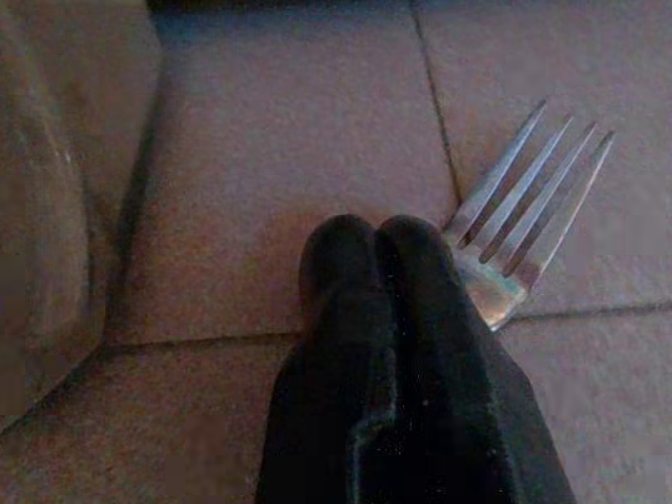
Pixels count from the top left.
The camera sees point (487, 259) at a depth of 104 mm.
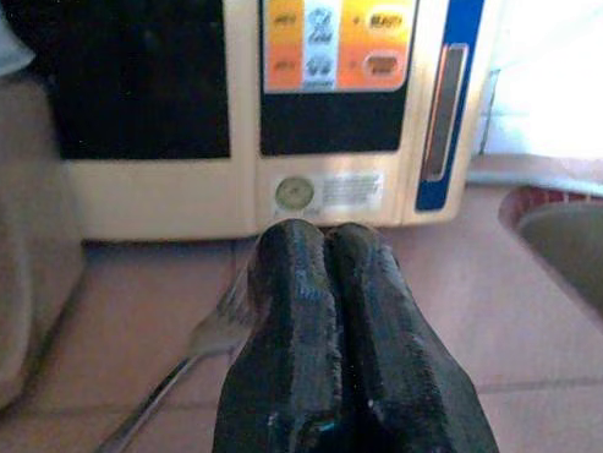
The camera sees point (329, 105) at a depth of 239 mm.
